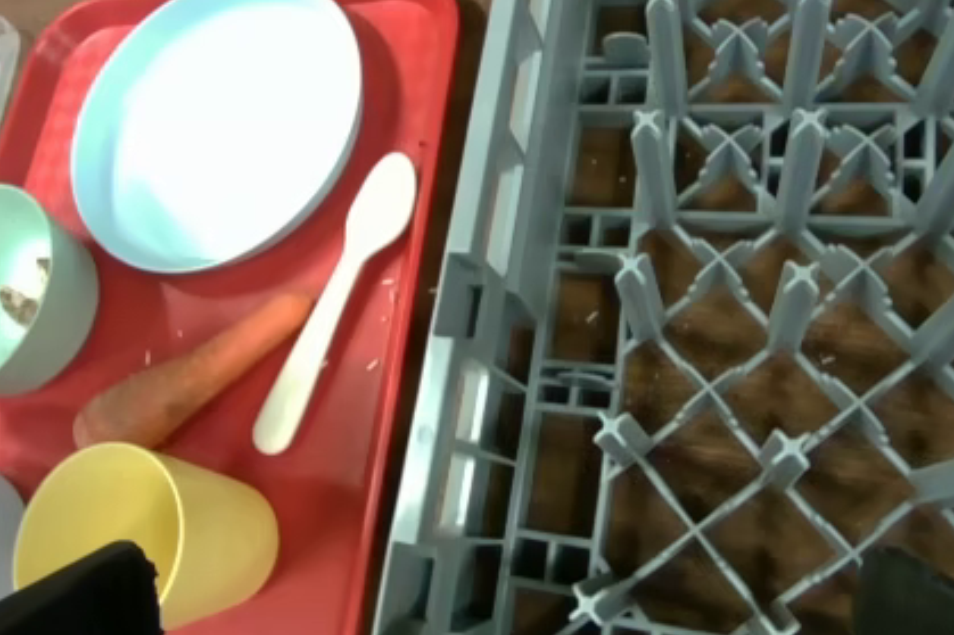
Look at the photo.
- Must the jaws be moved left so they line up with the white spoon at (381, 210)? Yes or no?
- yes
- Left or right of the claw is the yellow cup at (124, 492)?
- The answer is left.
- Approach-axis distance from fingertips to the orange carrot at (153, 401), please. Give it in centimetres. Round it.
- The orange carrot at (153, 401) is 23 centimetres ahead.
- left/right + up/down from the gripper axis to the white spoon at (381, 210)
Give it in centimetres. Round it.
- The alignment correction needed for the white spoon at (381, 210) in the gripper's own frame is 6 centimetres to the left and 4 centimetres down.
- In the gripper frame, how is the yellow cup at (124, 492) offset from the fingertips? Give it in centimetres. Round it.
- The TCP reaches the yellow cup at (124, 492) after a tool-frame translation of 16 centimetres to the left, 12 centimetres down and 17 centimetres forward.
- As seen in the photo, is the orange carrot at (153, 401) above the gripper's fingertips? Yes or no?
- Yes.
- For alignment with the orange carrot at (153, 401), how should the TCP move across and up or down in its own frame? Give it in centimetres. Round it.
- The gripper should go 17 centimetres to the left and 11 centimetres down.
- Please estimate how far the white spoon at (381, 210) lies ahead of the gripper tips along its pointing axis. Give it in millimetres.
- Roughly 281 millimetres.
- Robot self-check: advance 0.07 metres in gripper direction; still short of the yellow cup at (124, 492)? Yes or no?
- yes
